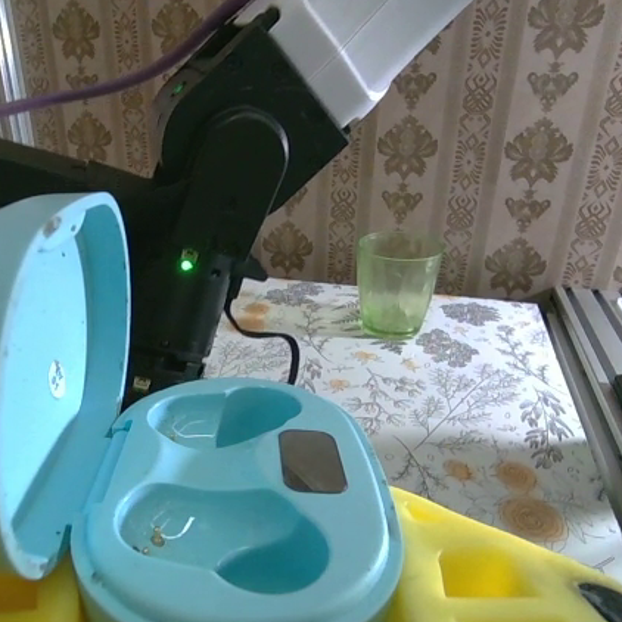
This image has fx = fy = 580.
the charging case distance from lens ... 2.8 in
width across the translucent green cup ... 2.8 in
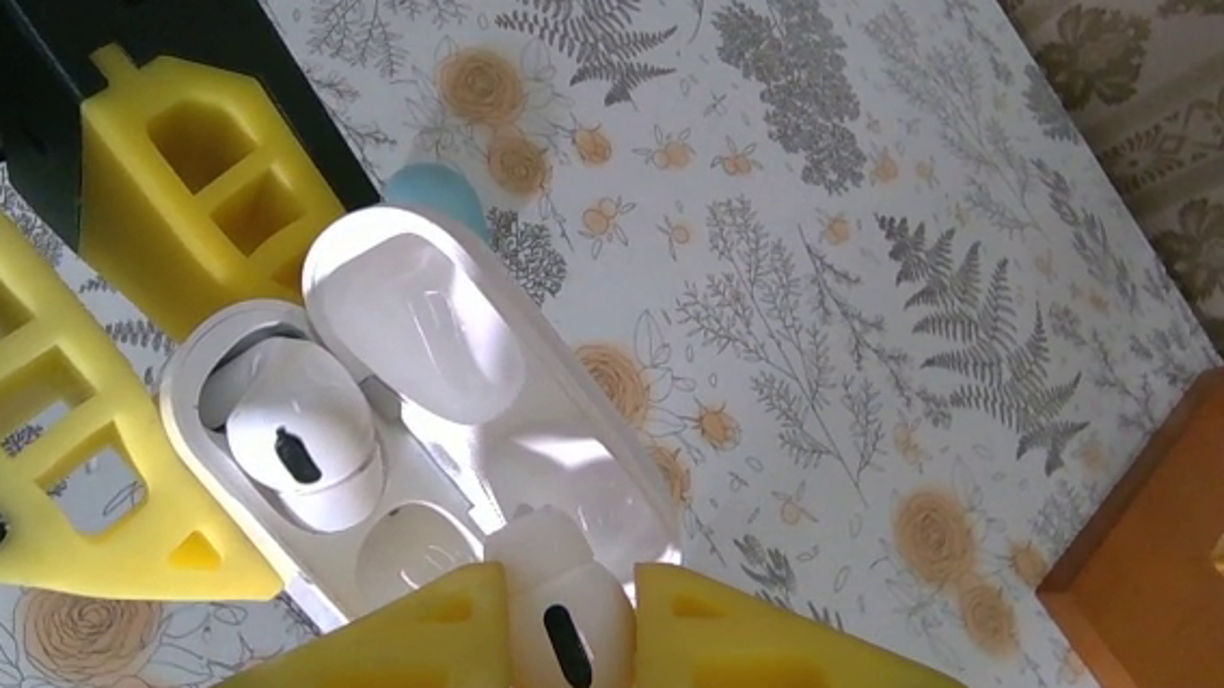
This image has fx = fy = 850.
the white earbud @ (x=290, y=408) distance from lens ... 3.5 in
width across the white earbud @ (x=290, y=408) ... 0.6 in
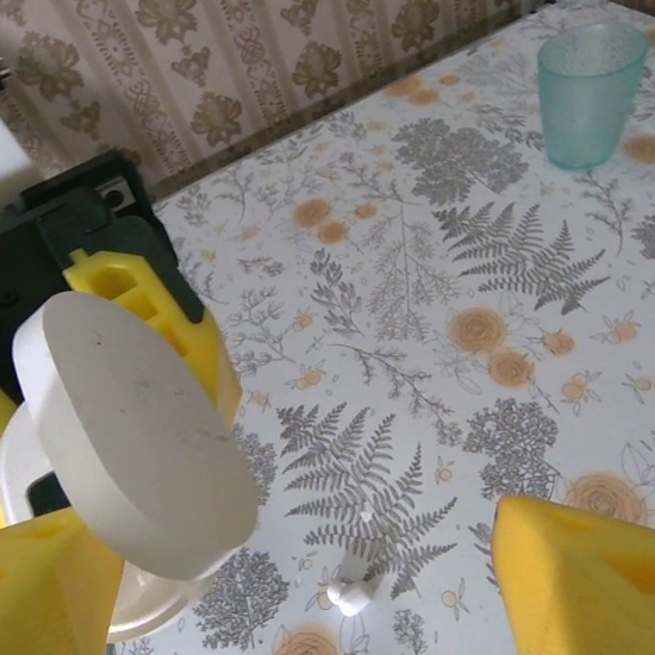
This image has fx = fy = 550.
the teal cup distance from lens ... 15.9 in
